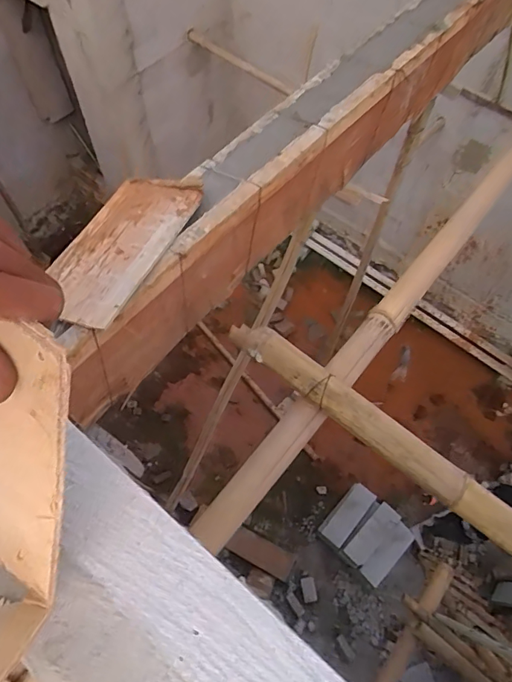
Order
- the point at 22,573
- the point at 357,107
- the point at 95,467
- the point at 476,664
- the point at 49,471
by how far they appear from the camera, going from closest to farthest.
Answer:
1. the point at 49,471
2. the point at 22,573
3. the point at 95,467
4. the point at 357,107
5. the point at 476,664

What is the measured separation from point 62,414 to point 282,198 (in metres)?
1.061

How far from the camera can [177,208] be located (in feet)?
3.524

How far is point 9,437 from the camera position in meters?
0.283

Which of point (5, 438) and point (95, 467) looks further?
point (95, 467)

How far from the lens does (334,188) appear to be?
1.491 metres

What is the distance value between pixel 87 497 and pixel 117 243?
72.7 centimetres

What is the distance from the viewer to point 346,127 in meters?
1.282

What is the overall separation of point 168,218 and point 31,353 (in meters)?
0.864

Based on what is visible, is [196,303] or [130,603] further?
[196,303]

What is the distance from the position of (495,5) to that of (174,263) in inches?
65.24

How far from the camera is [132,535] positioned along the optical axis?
0.394 meters

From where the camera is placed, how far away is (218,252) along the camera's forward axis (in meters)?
1.215

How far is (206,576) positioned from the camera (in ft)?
1.238

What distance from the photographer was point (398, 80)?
1358mm

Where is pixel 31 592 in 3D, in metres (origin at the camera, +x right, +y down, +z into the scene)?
(-0.167, 0.188, 0.353)

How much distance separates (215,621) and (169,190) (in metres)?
0.947

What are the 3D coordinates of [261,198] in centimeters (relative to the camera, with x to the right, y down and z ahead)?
(1.2, -34.2, 113.4)

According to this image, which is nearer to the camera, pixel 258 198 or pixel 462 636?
pixel 258 198

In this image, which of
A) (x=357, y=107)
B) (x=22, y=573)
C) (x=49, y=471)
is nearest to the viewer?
(x=49, y=471)

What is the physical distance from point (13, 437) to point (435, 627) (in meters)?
2.612

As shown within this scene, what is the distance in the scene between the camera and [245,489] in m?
1.042

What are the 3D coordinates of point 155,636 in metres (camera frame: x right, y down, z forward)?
(-0.076, 0.223, 0.357)
